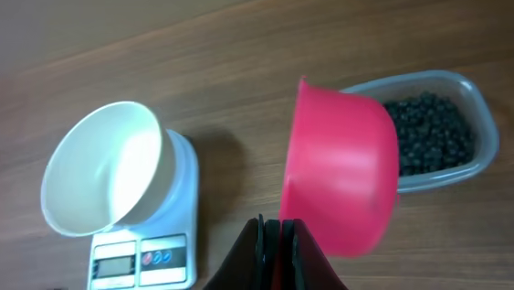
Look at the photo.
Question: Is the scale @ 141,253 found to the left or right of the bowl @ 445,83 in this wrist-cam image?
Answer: Left.

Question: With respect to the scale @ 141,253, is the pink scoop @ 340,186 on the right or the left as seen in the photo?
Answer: Right.

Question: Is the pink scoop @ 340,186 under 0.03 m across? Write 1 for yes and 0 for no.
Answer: 0

